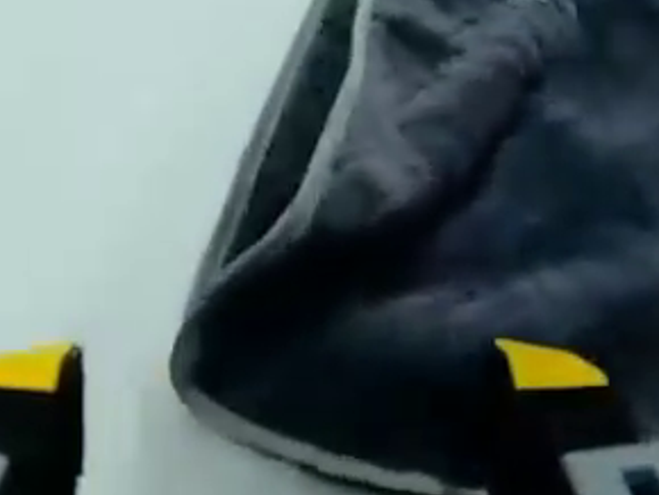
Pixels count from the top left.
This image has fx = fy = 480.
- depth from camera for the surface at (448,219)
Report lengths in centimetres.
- Roughly 17.2 centimetres.
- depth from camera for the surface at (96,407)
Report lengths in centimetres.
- Roughly 17.1 centimetres.
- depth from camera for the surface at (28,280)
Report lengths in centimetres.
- Roughly 18.4 centimetres.
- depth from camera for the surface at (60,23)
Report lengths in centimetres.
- Roughly 22.2 centimetres.
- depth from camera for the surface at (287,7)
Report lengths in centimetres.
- Roughly 22.2 centimetres.
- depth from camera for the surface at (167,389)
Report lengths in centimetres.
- Roughly 17.5 centimetres.
